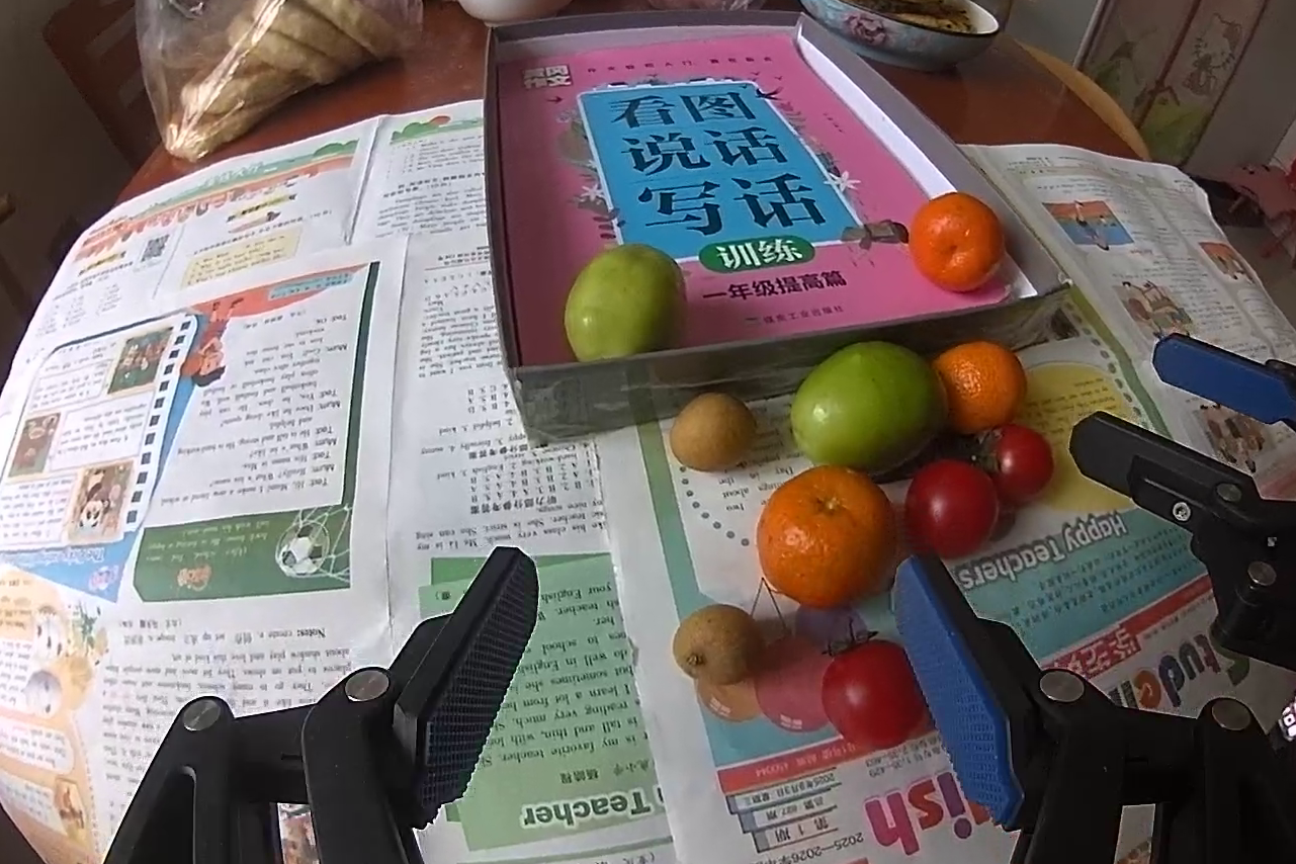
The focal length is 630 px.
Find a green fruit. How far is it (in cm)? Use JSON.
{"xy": [623, 304], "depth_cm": 18.6}
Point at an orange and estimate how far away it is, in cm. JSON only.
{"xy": [955, 241], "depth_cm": 23.6}
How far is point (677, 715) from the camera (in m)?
0.160
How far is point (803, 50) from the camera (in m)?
0.400
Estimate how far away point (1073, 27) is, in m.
1.285
